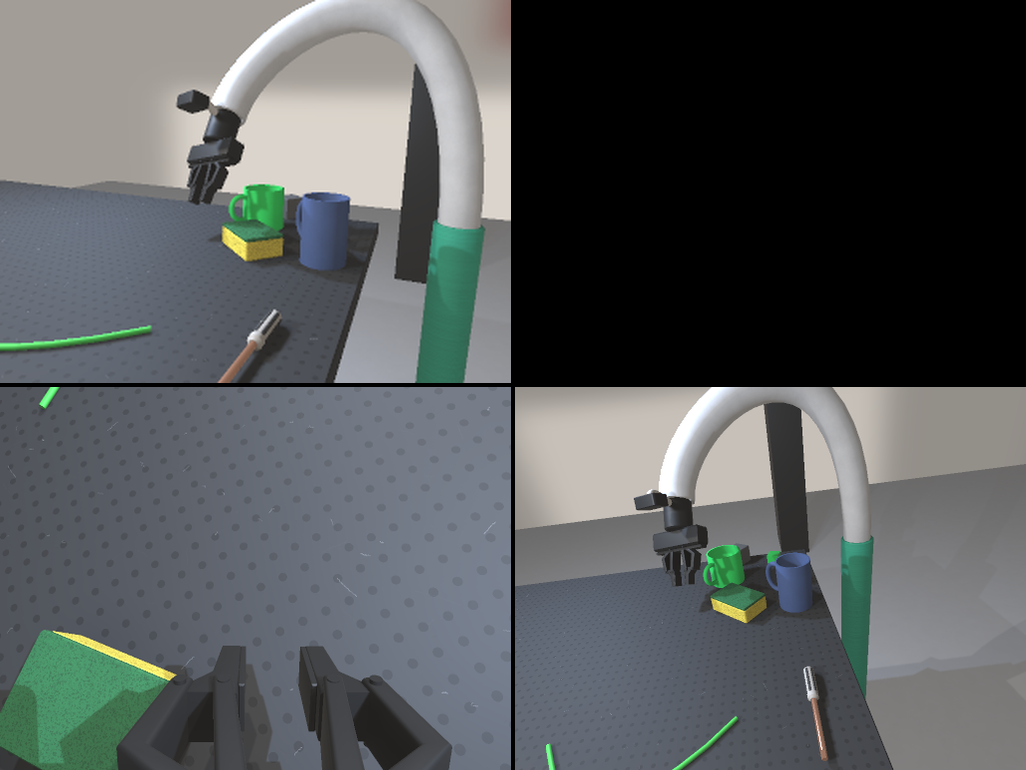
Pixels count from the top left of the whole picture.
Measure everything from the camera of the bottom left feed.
the sponge at (75, 708) offset left or right of the gripper = left by 10.6 centimeters
